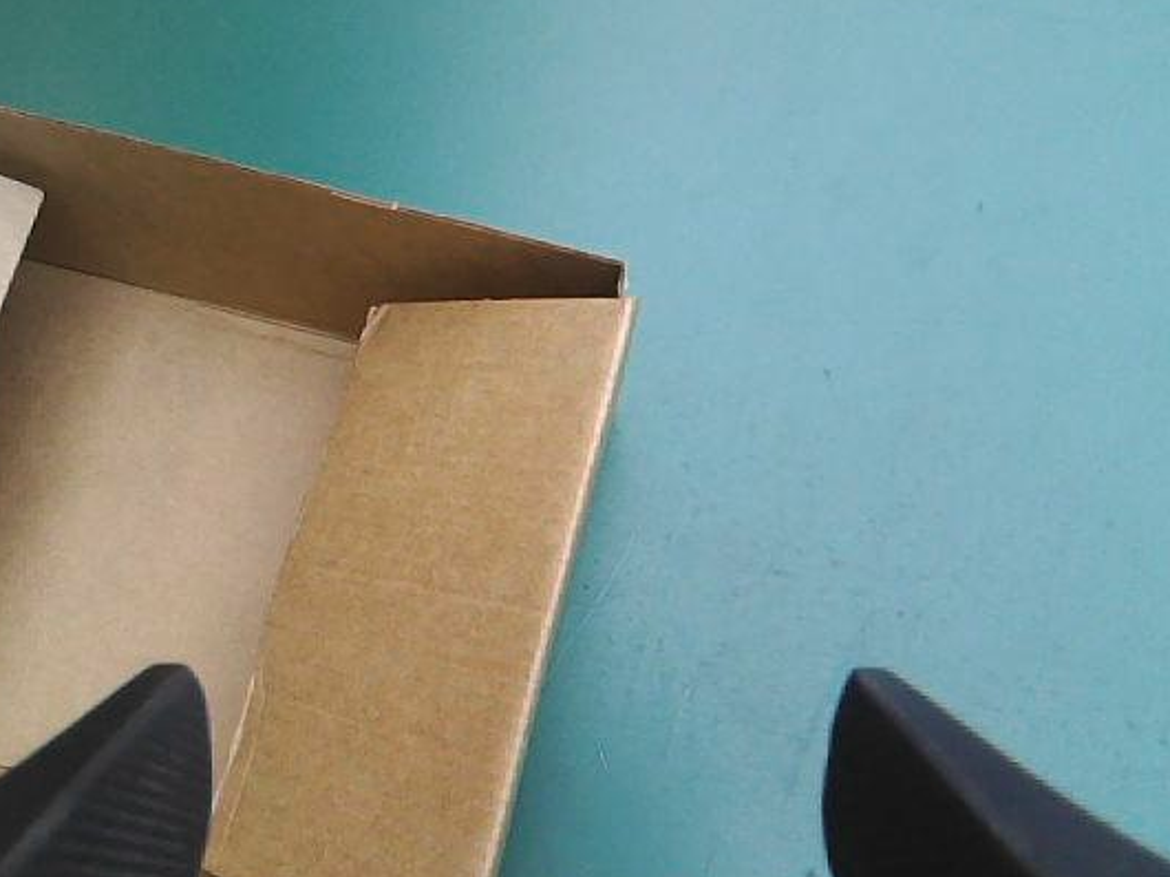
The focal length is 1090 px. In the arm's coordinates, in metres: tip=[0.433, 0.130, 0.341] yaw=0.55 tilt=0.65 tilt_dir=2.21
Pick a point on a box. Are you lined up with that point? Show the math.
Box: pixel (288, 440)
Going straight down, the gripper lands at: (551, 769)
Offset right in the image ≈ -0.097 m
Offset up in the image ≈ 0.113 m
Image right, in the arm's axes = (cos(yaw), sin(yaw)) = (cos(0.55), sin(0.55)) = (0.853, 0.523)
Image up, in the arm's axes = (-sin(yaw), cos(yaw)) = (-0.523, 0.853)
Move = offset right * image right + offset up * image up = -0.097 * (0.853, 0.523) + 0.113 * (-0.523, 0.853) = (-0.142, 0.046) m
Target = tip + move = (0.433, 0.130) + (-0.142, 0.046) = (0.291, 0.176) m
Distance to move = sqrt((-0.142)^2 + 0.046^2) = 0.149 m
Lined up (within 0.02 m)? 0.149 >= 0.02, so no
